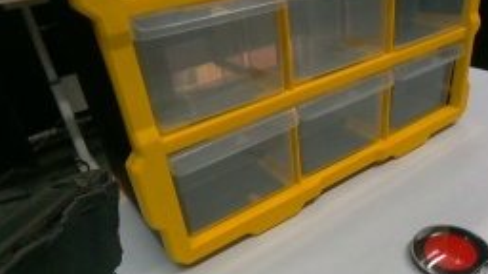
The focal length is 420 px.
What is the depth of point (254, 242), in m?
0.369
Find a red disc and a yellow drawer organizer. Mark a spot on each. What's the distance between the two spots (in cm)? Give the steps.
Red disc: pixel (450, 252), depth ≈ 32.9 cm
Yellow drawer organizer: pixel (286, 59), depth ≈ 33.0 cm
Offset in the image plane ≈ 20.1 cm
Depth offset = 33.0 - 32.9 = 0.1 cm
Total distance = sqrt(offset in the image plane^2 + depth offset^2) = sqrt(20.1^2 + 0.1^2) = 20.1 cm
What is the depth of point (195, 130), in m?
0.301
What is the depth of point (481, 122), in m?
0.513
